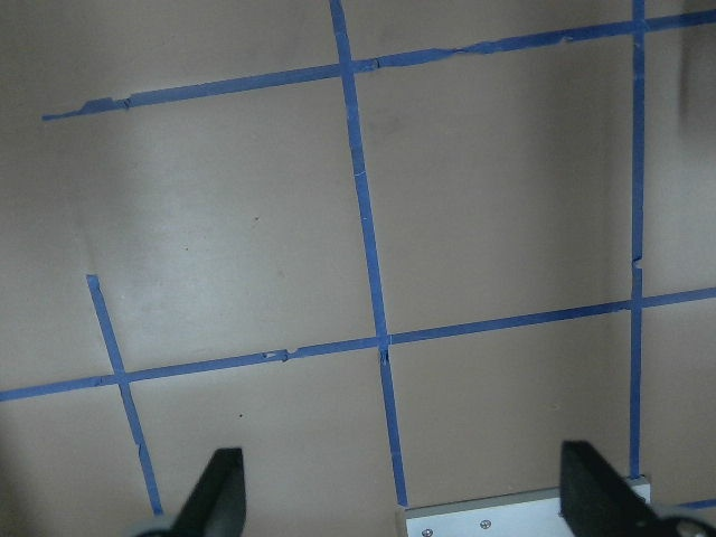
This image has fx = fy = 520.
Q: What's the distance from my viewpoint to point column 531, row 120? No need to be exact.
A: 44 centimeters.
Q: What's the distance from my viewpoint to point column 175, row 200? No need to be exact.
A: 45 centimeters.
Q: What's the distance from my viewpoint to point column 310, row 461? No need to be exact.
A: 52 centimeters.
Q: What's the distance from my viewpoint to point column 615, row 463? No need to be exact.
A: 53 centimeters.
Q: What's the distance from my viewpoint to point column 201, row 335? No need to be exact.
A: 48 centimeters.
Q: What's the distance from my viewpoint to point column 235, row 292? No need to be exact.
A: 47 centimeters.
